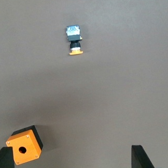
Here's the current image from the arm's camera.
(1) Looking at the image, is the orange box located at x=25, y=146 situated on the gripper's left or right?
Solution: left
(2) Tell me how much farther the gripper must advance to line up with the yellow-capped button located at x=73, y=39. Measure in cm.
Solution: approximately 38.8 centimeters
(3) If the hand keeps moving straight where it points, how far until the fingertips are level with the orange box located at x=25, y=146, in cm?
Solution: approximately 37.8 centimeters
